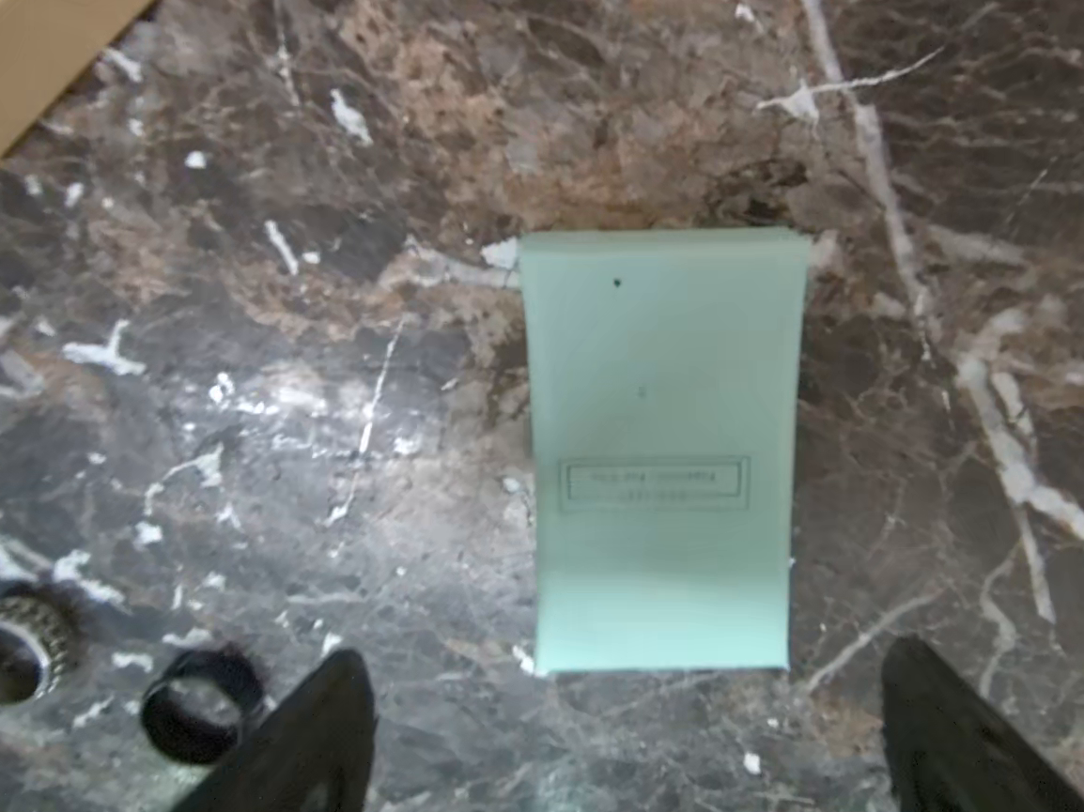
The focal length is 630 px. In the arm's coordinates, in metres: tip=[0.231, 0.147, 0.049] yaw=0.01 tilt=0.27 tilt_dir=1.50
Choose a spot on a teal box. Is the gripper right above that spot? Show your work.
Teal box: pixel (661, 316)
Where the gripper would land: (625, 582)
Offset right in the picture ≈ 0.006 m
Offset up in the picture ≈ 0.047 m
Picture right, in the arm's axes = (cos(yaw), sin(yaw)) = (cos(0.01), sin(0.01)) = (1.000, 0.010)
Picture up, in the arm's axes = (-sin(yaw), cos(yaw)) = (-0.010, 1.000)
Move = offset right × picture right + offset up × picture up = 0.006 × (1.000, 0.010) + 0.047 × (-0.010, 1.000) = (0.006, 0.047) m
Goal = tip + move = (0.231, 0.147) + (0.006, 0.047) = (0.237, 0.194) m
Distance to move = √(0.006² + 0.047²) = 0.047 m
Lined up (within 0.02 m)? 0.047 ≥ 0.02, so no
